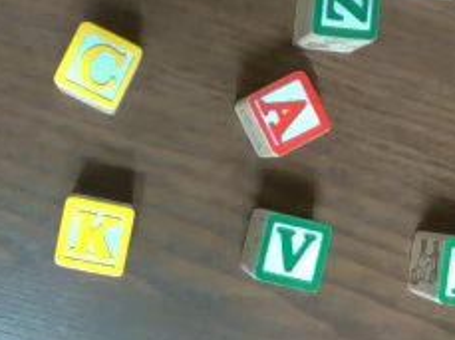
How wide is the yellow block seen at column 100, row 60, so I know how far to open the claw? ~2.9 cm.
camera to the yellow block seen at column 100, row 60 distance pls ~27.6 cm.
